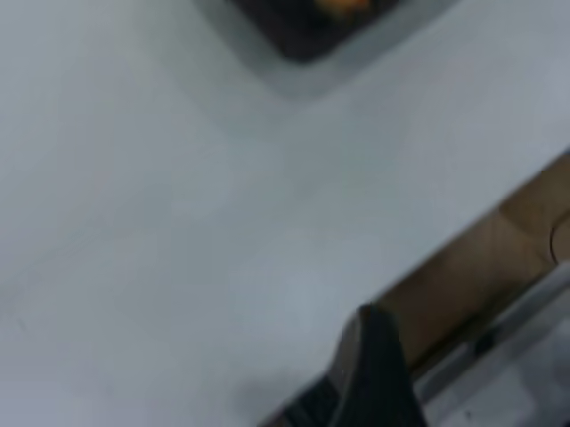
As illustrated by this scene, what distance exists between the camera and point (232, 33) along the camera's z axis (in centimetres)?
55.4

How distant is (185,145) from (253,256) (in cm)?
12.7

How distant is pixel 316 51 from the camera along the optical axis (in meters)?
0.513

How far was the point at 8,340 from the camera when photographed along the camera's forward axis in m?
0.477

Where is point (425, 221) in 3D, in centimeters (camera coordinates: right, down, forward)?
(12.6, 0.2, 51.3)

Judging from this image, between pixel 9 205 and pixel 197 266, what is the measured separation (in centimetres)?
18.2

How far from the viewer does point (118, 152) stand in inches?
20.51

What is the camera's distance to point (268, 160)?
523 mm

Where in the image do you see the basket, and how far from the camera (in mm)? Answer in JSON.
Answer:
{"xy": [303, 27], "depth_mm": 522}

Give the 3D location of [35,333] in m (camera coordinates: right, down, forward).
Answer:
(-0.222, 0.099, 0.479)

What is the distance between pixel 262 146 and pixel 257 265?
0.117 m

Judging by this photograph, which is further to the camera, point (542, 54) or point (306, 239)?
point (542, 54)

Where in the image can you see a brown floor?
(463, 285)

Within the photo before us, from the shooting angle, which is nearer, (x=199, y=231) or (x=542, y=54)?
(x=199, y=231)

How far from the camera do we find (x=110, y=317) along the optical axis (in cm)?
48.4

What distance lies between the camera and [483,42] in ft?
1.831

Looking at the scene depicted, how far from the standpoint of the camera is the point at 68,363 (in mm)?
474

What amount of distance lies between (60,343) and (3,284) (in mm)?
75
